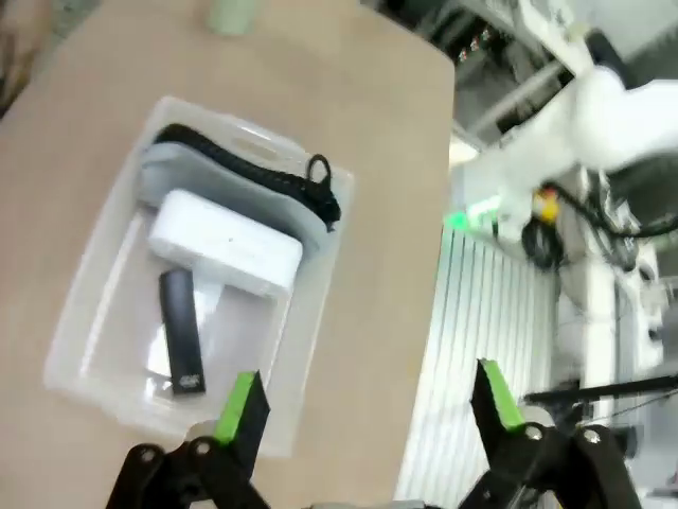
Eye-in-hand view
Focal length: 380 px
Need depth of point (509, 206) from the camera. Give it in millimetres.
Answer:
Close to 706 millimetres.
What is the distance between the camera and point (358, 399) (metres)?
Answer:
The depth is 0.415 metres.
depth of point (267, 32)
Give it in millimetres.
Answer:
Close to 485 millimetres.
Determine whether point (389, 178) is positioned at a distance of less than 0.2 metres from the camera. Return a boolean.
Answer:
False
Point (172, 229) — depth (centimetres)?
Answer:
Somewhere near 29.6 centimetres.
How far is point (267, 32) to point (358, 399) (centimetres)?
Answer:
About 52.3 centimetres.
